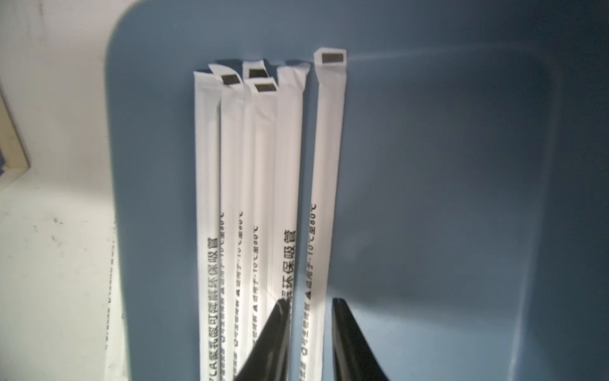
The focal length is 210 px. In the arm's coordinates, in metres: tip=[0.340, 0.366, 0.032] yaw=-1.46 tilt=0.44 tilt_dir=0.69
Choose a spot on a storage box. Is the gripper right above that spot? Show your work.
Storage box: pixel (461, 165)
Spot straight below the gripper: (312, 292)
Error right in the picture ~ 0.064 m
Error up in the picture ~ 0.060 m
Picture right, in the arm's axes = (cos(yaw), sin(yaw)) = (cos(-1.46), sin(-1.46)) = (0.111, -0.994)
Picture up, in the arm's axes = (-sin(yaw), cos(yaw)) = (0.994, 0.111)
Move = error right * picture right + error up * picture up = 0.064 * (0.111, -0.994) + 0.060 * (0.994, 0.111) = (0.067, -0.057) m
Target = tip + move = (0.340, 0.366) + (0.067, -0.057) = (0.407, 0.309) m
Length of the move = sqrt(0.067**2 + (-0.057)**2) = 0.088 m
Lined up (within 0.02 m)? 0.088 >= 0.02, so no
